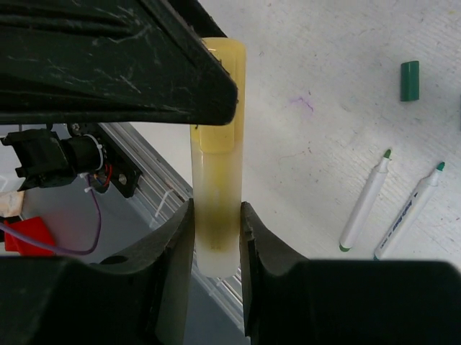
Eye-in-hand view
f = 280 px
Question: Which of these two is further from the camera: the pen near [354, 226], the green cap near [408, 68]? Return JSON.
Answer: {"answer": "pen"}

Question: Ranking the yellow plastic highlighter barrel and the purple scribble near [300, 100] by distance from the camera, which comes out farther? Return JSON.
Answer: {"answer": "purple scribble"}

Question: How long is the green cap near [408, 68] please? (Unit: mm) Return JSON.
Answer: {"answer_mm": 30}

